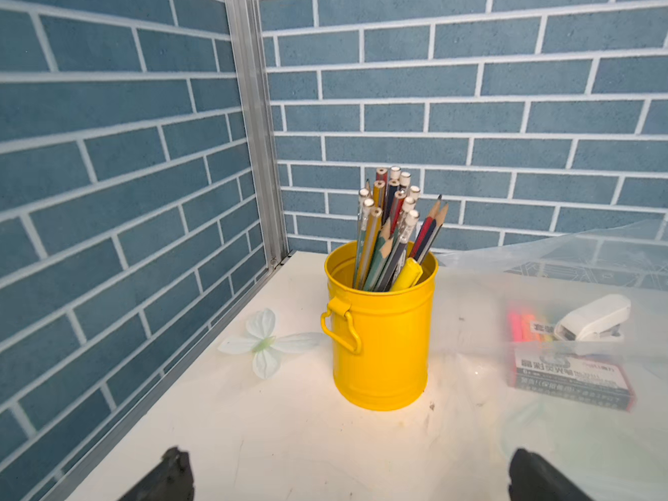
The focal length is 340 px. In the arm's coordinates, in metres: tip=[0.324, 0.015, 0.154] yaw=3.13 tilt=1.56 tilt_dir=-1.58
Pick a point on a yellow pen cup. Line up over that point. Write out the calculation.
Yellow pen cup: pixel (379, 331)
Where the gripper would land: below the image
Gap right in the image ≈ 0.020 m
Gap up in the image ≈ 0.139 m
Image right, in the arm's axes = (cos(yaw), sin(yaw)) = (cos(3.13), sin(3.13)) = (-1.000, 0.012)
Image up, in the arm's axes = (-sin(yaw), cos(yaw)) = (-0.012, -1.000)
Move = gap right × image right + gap up × image up = 0.020 × (-1.000, 0.012) + 0.139 × (-0.012, -1.000) = (-0.022, -0.139) m
New position = tip + move = (0.324, 0.015) + (-0.022, -0.139) = (0.302, -0.124) m
Length of the move = √((-0.022)² + (-0.139)²) = 0.141 m
Lined up already (within 0.02 m)? 0.141 ≥ 0.02, so no
